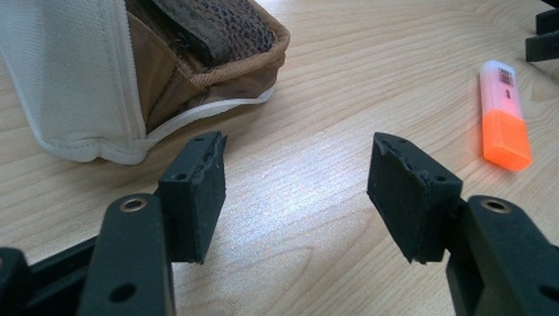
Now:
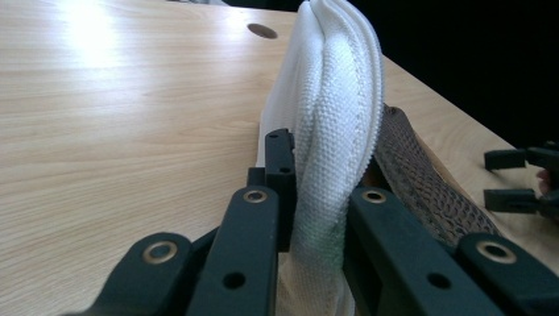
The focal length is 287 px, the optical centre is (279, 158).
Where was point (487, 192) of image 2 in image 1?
[529, 41]
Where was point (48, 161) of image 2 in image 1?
out of view
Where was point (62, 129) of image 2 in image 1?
out of view
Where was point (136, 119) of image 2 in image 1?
out of view
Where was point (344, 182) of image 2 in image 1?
moved
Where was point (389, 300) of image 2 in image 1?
on the gripper
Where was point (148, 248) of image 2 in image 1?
on the gripper
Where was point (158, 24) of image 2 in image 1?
out of view
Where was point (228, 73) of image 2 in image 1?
out of view
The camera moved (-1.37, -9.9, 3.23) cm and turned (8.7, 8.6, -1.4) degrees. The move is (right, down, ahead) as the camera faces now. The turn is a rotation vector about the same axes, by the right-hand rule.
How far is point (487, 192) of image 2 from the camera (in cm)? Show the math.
In image 1: (529, 41)
Lens distortion: small
With the camera's turn undone = (529, 41) rotated by (-8.7, -8.6, 1.4) degrees = (455, 103)
Disparity in y = 103 − 192 = -89 px
Pixels from centre = 103 − 158 = -55 px
Depth = (focal length × move down − pixels from centre × move ahead) ÷ disparity = (287 × (-9.9) − (-55) × 3.23) ÷ (-89) = (-2841.3 − (-177.65)) ÷ (-89) = -2663.65 ÷ (-89) = 29.9 cm
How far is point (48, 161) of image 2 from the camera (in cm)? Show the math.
In image 1: out of view, so can't triangulate
Depth ≈ 17.7 cm
